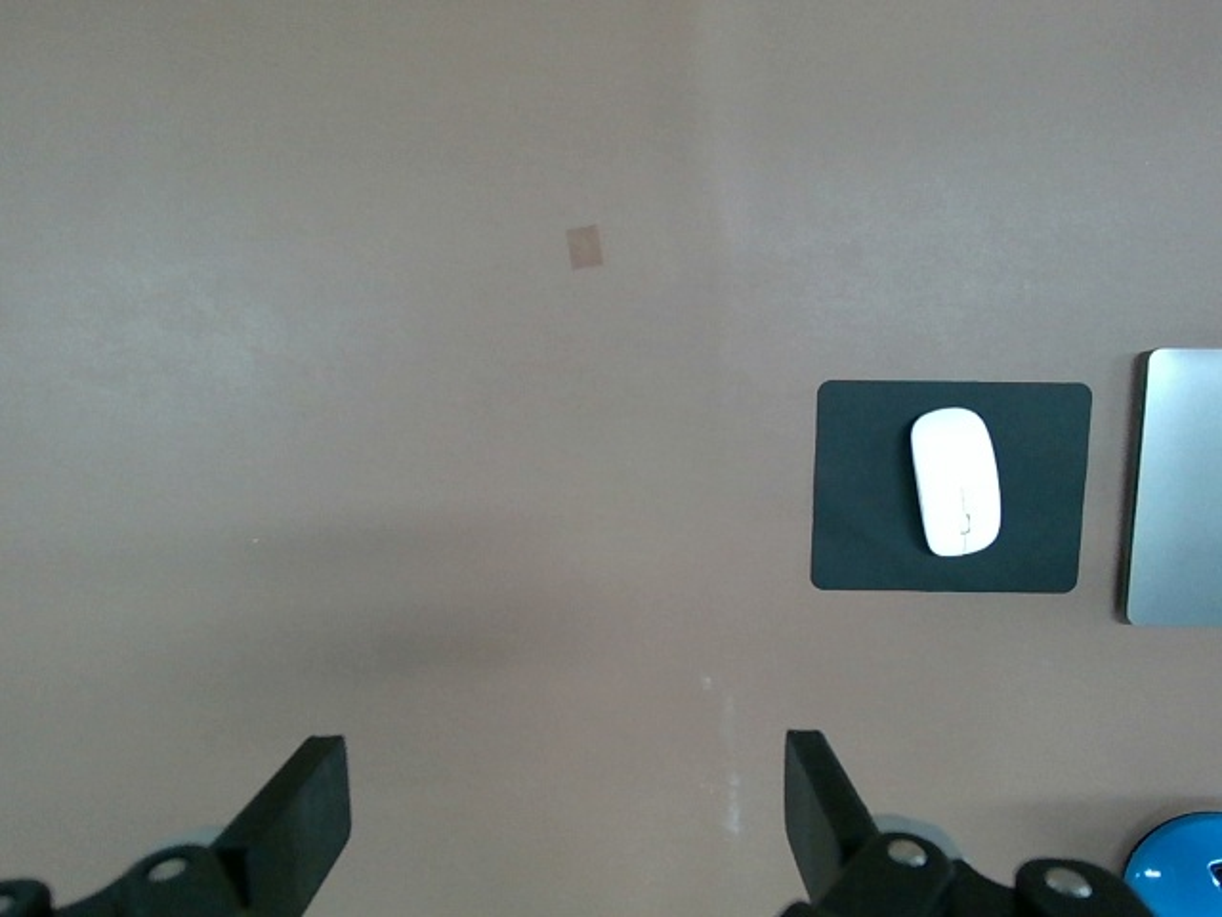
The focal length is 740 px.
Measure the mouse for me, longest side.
11 cm

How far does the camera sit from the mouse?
54 cm

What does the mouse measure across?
6 cm

